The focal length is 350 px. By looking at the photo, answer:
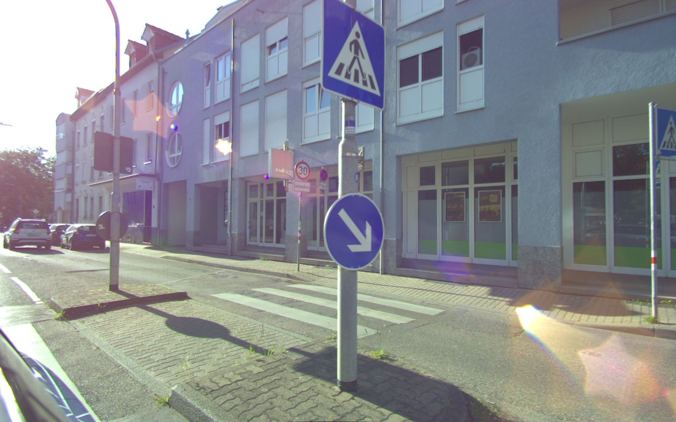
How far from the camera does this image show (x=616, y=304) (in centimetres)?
737

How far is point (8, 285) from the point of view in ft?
45.0

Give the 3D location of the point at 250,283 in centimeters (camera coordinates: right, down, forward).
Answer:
(-316, 273, 1345)

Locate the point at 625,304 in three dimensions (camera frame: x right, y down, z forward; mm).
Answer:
(6066, 1909, 7289)

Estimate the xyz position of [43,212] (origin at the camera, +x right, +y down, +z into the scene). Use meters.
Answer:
(-55.46, 0.44, 67.40)

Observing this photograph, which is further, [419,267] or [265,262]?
[265,262]

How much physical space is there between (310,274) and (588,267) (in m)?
8.51

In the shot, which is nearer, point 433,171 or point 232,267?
point 433,171

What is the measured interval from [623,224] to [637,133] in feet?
6.69

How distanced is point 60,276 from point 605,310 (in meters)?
20.8

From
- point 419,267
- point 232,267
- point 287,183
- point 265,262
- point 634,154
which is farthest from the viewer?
point 265,262

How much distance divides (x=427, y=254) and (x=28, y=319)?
10447mm

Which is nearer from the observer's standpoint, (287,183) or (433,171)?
(433,171)

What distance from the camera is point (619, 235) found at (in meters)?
8.18

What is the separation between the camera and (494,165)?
8.29 meters

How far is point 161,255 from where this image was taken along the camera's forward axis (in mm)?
20476

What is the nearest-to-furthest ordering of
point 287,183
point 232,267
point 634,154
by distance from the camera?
point 634,154 < point 287,183 < point 232,267

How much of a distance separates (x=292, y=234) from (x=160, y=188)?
11733mm

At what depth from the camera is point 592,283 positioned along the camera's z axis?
8508mm

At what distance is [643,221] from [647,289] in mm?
1483

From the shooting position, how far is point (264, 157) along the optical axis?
14.3 m

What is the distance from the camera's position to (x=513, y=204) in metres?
9.39

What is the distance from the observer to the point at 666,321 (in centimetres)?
631
